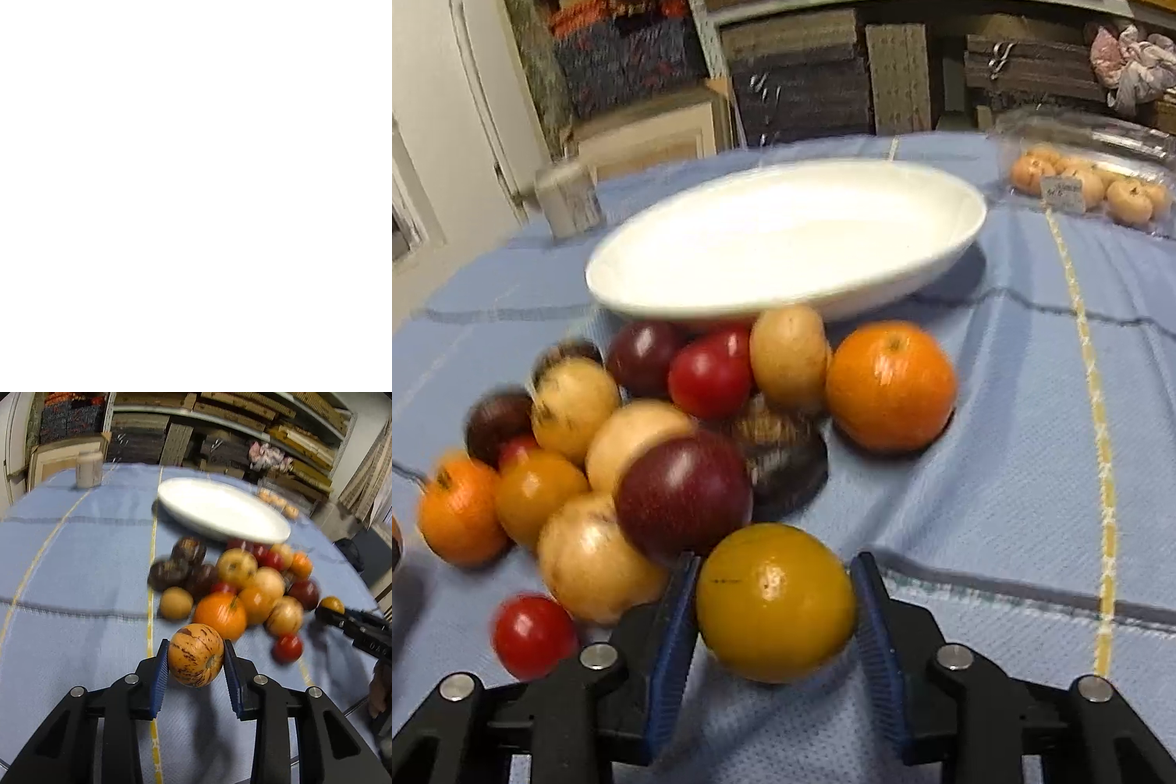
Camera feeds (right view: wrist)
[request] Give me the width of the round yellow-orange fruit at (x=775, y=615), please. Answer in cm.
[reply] 3.6 centimeters.
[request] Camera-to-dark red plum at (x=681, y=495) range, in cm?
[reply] 12.5 centimeters.
